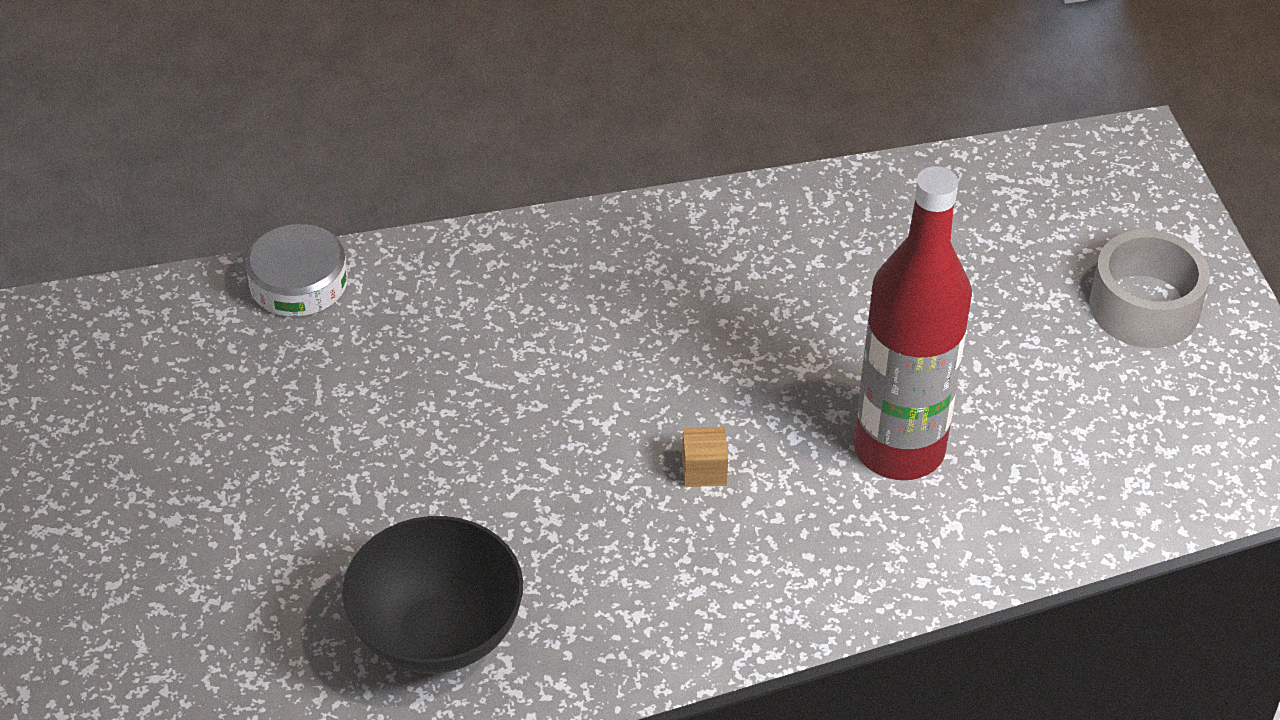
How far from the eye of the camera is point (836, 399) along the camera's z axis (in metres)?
1.980

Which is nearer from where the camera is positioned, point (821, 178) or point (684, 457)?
point (684, 457)

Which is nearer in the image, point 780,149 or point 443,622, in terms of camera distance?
point 443,622

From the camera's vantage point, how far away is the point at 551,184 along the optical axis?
3.243 m

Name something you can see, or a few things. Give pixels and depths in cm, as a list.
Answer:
- bowl [433,593]: 183.9 cm

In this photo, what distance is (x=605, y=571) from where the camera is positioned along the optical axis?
6.104 feet

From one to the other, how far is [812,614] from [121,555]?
54.4 cm

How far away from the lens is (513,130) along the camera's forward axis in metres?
3.314

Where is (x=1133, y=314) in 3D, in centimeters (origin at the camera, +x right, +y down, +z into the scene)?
(41.6, -3.8, 199.8)

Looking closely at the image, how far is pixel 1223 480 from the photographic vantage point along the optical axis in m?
1.926

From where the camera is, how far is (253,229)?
10.438 feet

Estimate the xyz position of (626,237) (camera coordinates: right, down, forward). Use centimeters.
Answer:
(-1.2, -10.9, 210.4)

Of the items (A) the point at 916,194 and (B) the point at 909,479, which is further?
(B) the point at 909,479

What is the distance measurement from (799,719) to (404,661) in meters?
0.544

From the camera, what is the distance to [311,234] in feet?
6.740

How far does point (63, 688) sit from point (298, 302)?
0.404 m

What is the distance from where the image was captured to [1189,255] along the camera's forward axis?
2.030 m

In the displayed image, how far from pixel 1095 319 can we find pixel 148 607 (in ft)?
2.726
